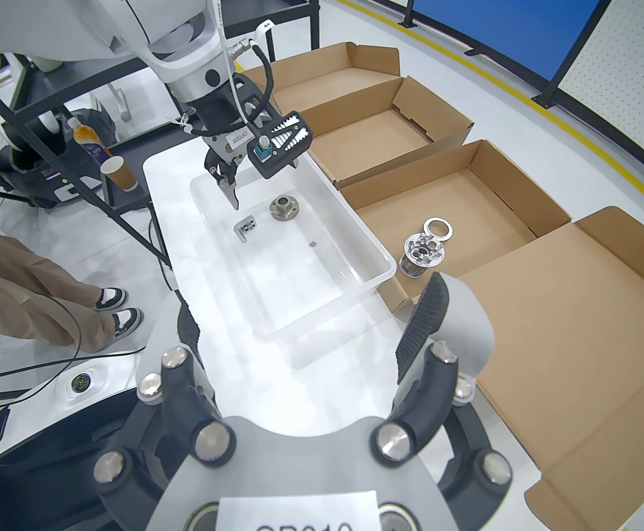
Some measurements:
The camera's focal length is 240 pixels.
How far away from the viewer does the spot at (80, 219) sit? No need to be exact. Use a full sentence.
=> The spot at (80, 219) sits 137 centimetres from the camera.
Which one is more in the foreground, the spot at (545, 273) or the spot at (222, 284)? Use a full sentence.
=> Of the spot at (545, 273) and the spot at (222, 284), nearest the camera position is the spot at (545, 273).
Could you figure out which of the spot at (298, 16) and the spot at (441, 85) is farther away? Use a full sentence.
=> Of the spot at (298, 16) and the spot at (441, 85), the one sitting further away is the spot at (441, 85).
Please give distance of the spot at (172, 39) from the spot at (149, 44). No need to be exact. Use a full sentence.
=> Going straight from the spot at (172, 39) to the spot at (149, 44) covers 2 centimetres.
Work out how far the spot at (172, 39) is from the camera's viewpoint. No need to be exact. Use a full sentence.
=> The distance between the lens and the spot at (172, 39) is 21 centimetres.
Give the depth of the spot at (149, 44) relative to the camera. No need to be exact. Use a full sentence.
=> From where the picture was taken, the spot at (149, 44) is about 21 centimetres away.
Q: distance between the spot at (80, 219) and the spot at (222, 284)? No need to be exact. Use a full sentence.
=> Taking depth into account, the spot at (80, 219) and the spot at (222, 284) are 161 centimetres apart.
